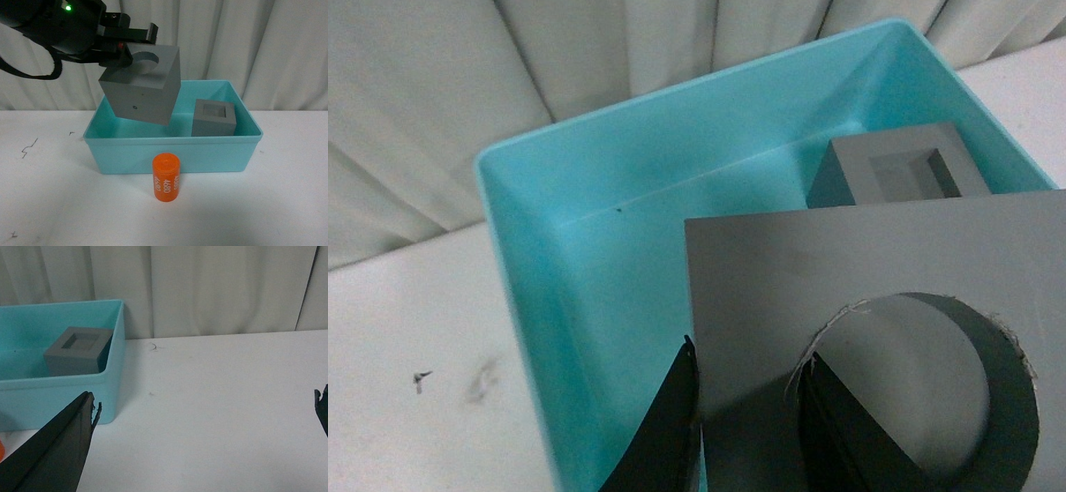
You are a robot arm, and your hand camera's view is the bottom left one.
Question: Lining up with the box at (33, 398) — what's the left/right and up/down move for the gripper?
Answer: For the TCP to aim directly at the box at (33, 398), the required in-plane correction is 0.199 m left and 0.199 m down.

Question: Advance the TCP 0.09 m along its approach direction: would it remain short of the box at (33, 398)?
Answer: Yes

